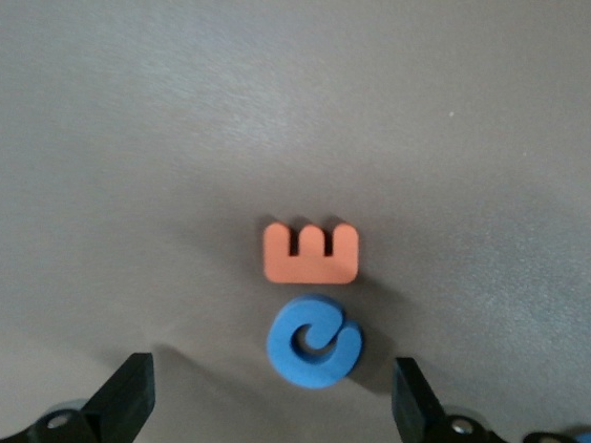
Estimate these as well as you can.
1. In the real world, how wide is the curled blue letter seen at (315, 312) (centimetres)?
3.3 centimetres.
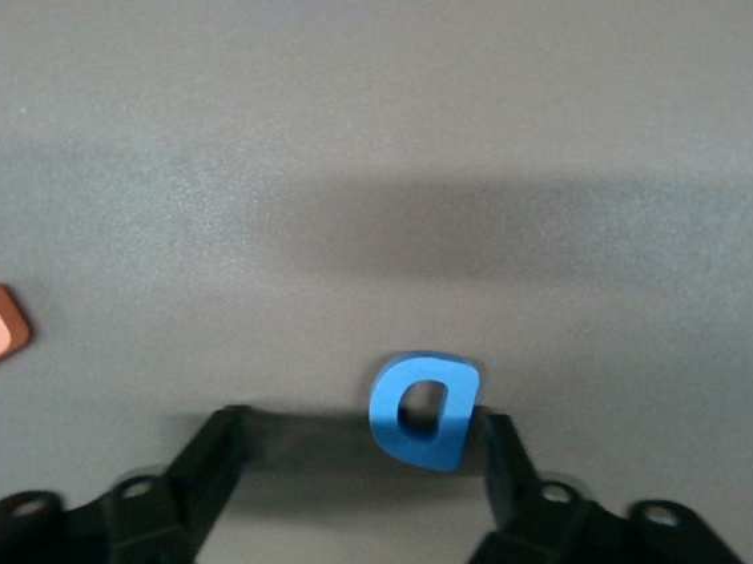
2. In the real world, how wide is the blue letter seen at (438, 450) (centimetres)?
2.9 centimetres.
